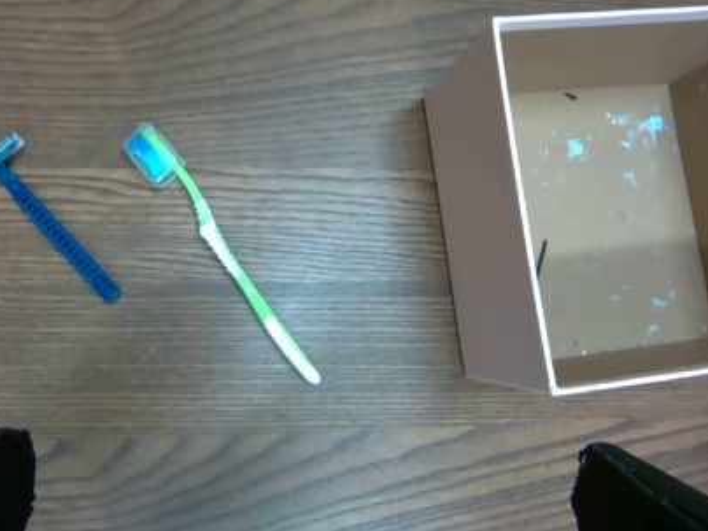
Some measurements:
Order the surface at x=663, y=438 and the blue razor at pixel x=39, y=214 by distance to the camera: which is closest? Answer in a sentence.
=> Checking the surface at x=663, y=438 against the blue razor at pixel x=39, y=214, the one with less depth is the blue razor at pixel x=39, y=214.
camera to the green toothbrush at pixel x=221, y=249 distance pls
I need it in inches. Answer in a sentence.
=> The green toothbrush at pixel x=221, y=249 sits 13.2 in from the camera.
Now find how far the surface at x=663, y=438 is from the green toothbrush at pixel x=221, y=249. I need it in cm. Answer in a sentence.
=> The estimated distance from the surface at x=663, y=438 to the green toothbrush at pixel x=221, y=249 is 31.4 cm.
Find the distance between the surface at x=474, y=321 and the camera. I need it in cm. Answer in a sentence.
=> Relative to the camera, the surface at x=474, y=321 sits at a depth of 34.4 cm.
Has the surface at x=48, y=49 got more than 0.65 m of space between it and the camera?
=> No
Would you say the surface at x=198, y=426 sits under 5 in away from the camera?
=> No
